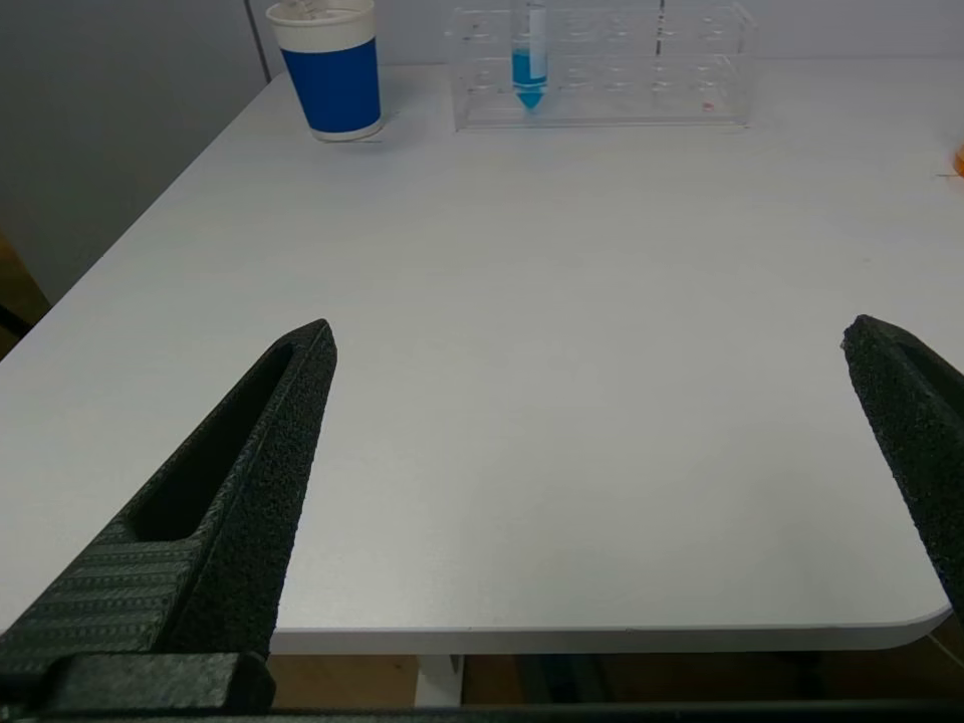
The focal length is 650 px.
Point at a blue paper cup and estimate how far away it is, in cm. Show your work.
Position in the image: (327, 41)
Edges: (290, 73), (377, 66)
Size in pixels = √((377 - 290)² + (73 - 66)²) = 87 px
Real size ≈ 6.5 cm
Distance = focal length · real size / size in pixels = 650 · 6.5 / 87 = 48.6 cm
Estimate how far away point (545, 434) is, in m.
0.284
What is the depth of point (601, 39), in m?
0.597
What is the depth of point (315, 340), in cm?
11.0
